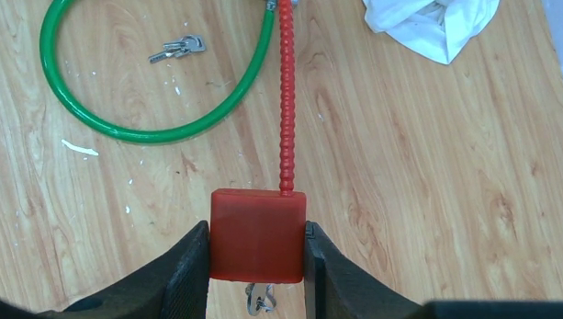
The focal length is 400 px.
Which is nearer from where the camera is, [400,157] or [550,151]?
[400,157]

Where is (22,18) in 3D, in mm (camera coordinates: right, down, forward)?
(-240, -130, 367)

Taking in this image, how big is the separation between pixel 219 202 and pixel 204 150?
27.0cm

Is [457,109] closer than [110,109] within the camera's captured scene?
No

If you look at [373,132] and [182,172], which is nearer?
[182,172]

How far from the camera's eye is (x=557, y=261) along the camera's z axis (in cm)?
48.9

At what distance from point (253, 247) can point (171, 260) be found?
1.44 inches

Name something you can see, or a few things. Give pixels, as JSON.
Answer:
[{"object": "small key", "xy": [259, 301]}]

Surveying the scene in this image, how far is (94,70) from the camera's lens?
0.377m

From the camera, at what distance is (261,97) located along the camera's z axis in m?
0.417

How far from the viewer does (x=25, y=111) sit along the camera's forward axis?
356 millimetres

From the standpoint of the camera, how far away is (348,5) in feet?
1.506

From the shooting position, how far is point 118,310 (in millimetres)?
67

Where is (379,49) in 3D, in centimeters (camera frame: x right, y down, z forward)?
(11.3, -12.6, 46.2)

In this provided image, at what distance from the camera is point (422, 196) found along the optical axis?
0.452 m

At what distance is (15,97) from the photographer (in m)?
0.356

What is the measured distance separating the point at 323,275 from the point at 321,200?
1.076 ft
